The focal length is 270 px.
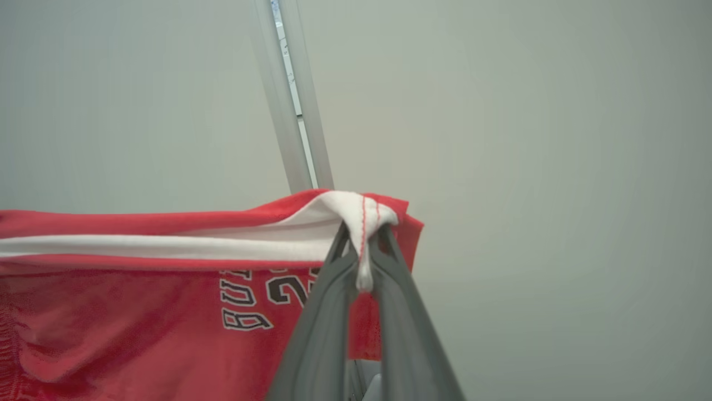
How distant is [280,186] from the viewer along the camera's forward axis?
393 millimetres

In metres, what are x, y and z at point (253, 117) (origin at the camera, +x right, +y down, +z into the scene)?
(-0.140, -0.111, 0.374)

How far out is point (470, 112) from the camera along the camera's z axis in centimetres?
32.5

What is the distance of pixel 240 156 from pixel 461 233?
1.090 feet

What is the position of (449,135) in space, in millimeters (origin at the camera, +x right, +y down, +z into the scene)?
(117, -78, 336)

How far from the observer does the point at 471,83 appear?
1.045 feet

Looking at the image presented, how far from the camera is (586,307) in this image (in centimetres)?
37.5

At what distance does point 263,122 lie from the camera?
1.219ft

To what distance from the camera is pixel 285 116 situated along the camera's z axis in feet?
1.18

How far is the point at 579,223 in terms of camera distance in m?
0.34

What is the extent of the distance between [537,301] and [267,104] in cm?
46.7

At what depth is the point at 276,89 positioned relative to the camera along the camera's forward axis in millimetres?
360

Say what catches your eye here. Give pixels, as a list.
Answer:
- garment (138,311)

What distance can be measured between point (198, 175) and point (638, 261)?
631 mm

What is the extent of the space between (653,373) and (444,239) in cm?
40.2
